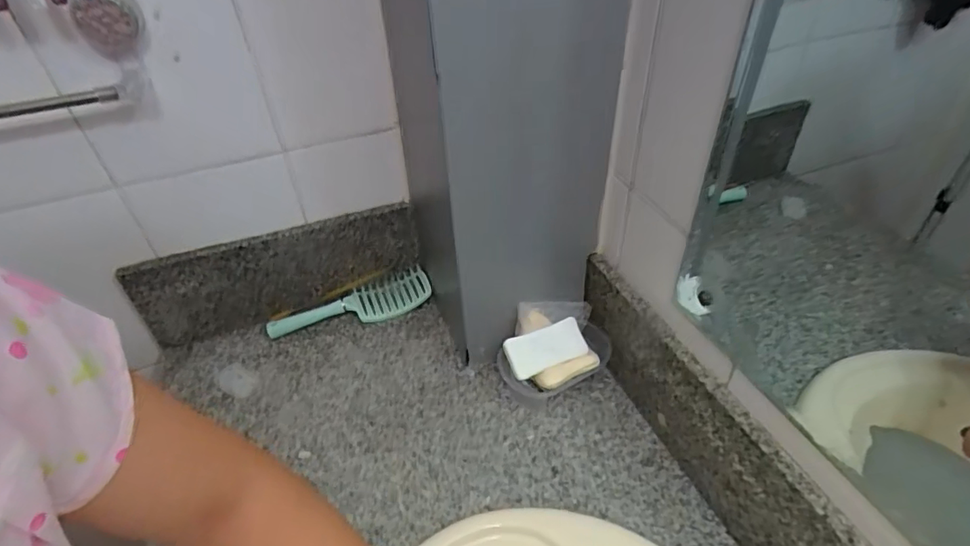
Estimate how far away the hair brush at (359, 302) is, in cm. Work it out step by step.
Opposite edges: (270, 338), (428, 277)
Real size parallel to the image plane ≈ 26.2 cm
Size in pixels = sqrt((428 - 270)^2 + (338 - 277)^2) = 169 px
Focal length ≈ 520 px
Distance = focal length * real size / size in pixels = 520 * 26.2 / 169 = 80.6 cm
